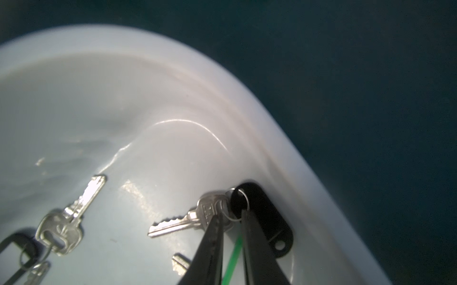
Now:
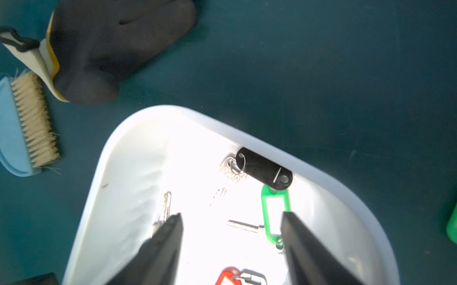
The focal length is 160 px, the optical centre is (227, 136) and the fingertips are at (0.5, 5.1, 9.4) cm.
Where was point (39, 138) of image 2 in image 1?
out of view
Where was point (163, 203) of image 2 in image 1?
[85, 188]
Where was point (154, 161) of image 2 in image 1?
[105, 127]
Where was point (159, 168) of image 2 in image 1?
[108, 137]
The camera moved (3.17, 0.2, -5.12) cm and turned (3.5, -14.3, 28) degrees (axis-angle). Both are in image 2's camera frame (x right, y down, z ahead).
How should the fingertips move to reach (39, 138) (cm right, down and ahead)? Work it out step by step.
In image 1: out of view, so can't triangulate
Estimated depth ≈ 19.1 cm
Right of the camera = (x - centre x) · depth / focal length = (39 - 227) · 19.1 / 160 = -22.4 cm
Down from the camera = (y - centre y) · depth / focal length = (138 - 136) · 19.1 / 160 = 0.2 cm
From the fingertips = (right, down, depth) - fingertips = (-22.4, 0.2, 19.1) - (0.5, 5.1, 9.4) = (-22.9, -4.9, 9.7) cm
Between the fingers? no
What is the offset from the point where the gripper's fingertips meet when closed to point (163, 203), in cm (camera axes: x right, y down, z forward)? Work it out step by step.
In image 1: (85, 188)
Lens distortion: small
With the camera's turn undone = (85, 188) rotated by (-3.5, 14.3, -28) degrees = (176, 236)
Disparity in y = 236 - 203 = 33 px
Pixels from centre = 236 - 136 = 100 px
Depth = (focal length · move down - pixels from centre · move ahead) / disparity = (160 · 0.2 - 100 · (-5.12)) / 33 = (32 - (-512)) / 33 = 544 / 33 = 16.5 cm
Right of the camera ≈ -6.7 cm
Down from the camera ≈ 6.5 cm
From the fingertips = (right, down, depth) - fingertips = (-6.7, 6.5, 16.5) - (0.5, 5.1, 9.4) = (-7.2, 1.4, 7.1) cm
Between the fingers? no
